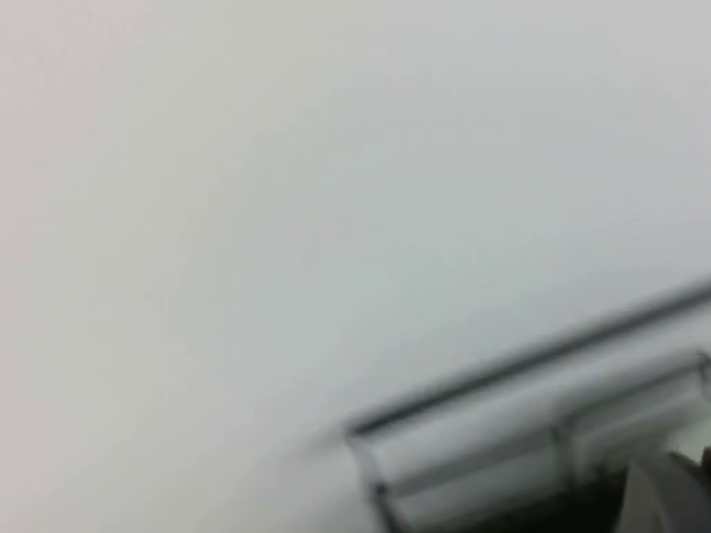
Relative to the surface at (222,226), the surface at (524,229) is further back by 53mm.
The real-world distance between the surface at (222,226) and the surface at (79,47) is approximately 80mm.
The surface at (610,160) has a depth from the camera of 361mm.
